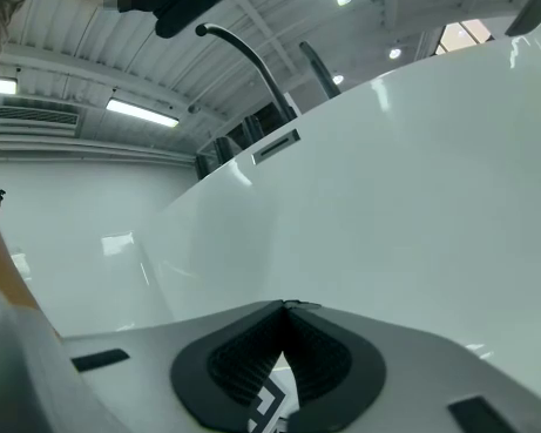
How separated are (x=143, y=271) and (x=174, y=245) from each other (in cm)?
28.8

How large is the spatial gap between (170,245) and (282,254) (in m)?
0.420

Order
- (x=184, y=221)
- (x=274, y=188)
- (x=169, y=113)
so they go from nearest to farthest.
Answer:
(x=274, y=188)
(x=184, y=221)
(x=169, y=113)

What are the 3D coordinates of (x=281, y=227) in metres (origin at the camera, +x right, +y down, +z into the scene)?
(0.020, 0.021, 0.339)

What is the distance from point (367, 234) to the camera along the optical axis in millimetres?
259

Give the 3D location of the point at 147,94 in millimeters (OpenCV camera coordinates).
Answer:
(-1783, -1708, 1921)

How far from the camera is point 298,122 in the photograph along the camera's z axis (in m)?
0.302

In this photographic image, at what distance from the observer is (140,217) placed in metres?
2.908

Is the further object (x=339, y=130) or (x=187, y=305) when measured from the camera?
(x=187, y=305)

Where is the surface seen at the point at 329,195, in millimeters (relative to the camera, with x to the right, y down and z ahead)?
(100, -36, 287)

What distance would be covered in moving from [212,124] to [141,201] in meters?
2.118

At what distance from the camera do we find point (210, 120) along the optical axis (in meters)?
3.264

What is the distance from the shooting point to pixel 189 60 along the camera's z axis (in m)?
1.827

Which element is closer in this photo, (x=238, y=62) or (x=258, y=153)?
(x=258, y=153)

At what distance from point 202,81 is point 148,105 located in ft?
3.139

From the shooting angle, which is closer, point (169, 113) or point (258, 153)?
point (258, 153)

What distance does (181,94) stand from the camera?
235.8 cm

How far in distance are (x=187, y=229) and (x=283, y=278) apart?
0.324 m

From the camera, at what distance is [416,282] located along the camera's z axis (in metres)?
0.224

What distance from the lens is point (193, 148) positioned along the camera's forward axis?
13.048 feet

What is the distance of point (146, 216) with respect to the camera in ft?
9.888

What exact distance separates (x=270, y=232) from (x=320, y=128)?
220 millimetres

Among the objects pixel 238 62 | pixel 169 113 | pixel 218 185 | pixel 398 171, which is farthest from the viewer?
pixel 169 113
